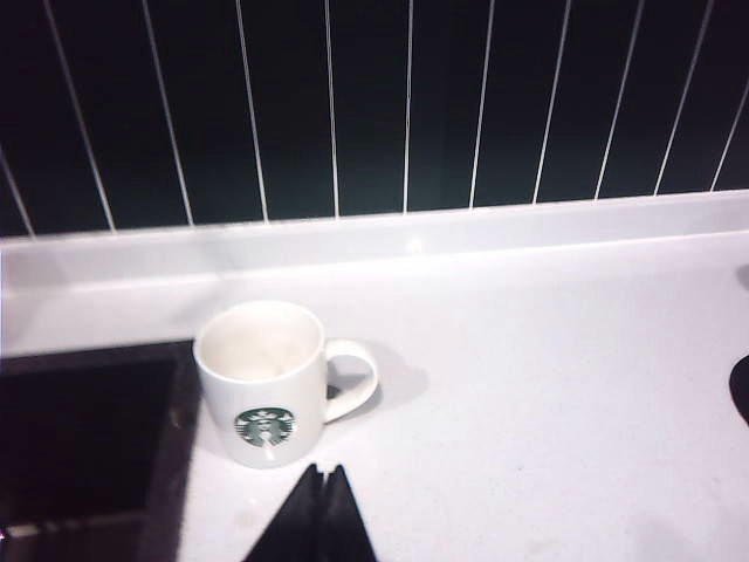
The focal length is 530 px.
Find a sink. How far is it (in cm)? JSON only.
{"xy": [82, 434], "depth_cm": 43.4}
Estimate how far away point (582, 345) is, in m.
0.501
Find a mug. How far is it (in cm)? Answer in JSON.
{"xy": [267, 382], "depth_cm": 33.1}
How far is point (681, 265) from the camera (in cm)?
62.5
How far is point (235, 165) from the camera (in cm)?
54.1
